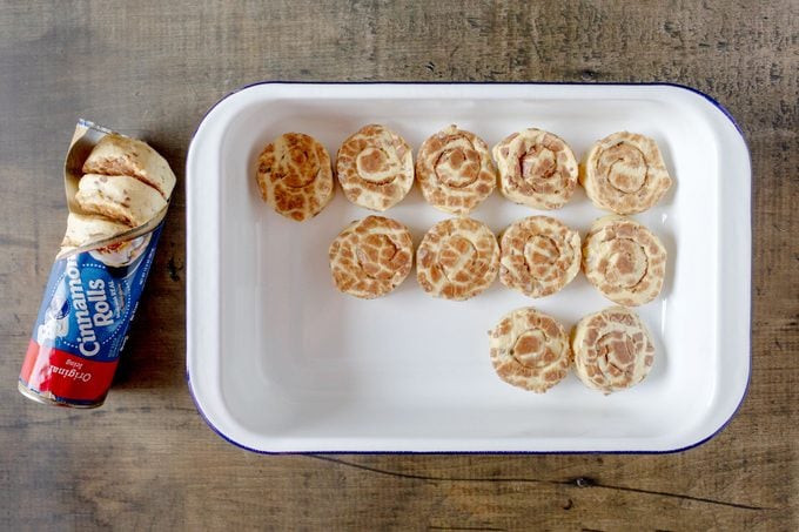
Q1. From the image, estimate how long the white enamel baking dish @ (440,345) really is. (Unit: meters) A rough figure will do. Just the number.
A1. 0.38

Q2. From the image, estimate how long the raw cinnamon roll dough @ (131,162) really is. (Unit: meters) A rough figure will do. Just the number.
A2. 0.06

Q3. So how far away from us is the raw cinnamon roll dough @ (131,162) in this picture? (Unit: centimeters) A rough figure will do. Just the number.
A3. 60

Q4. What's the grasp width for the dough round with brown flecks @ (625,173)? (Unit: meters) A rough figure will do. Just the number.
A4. 0.06

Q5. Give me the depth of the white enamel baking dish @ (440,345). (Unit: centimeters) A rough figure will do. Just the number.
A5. 64

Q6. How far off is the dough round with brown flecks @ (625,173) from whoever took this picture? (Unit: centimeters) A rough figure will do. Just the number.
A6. 62

